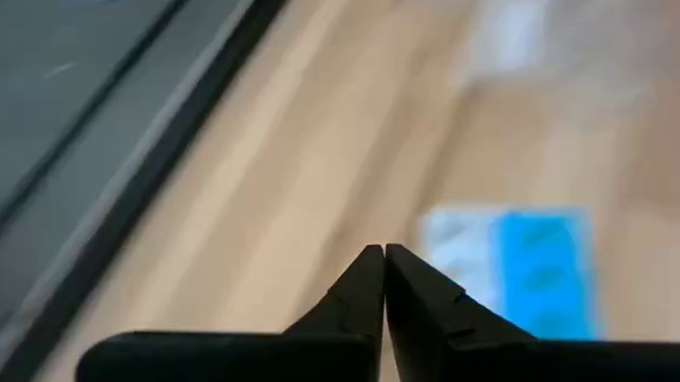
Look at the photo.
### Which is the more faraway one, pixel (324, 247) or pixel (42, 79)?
Pixel (42, 79) sits farther back.

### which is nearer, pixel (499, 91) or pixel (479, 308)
That's pixel (479, 308).

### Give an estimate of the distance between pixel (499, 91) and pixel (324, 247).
It comes to 184 mm.

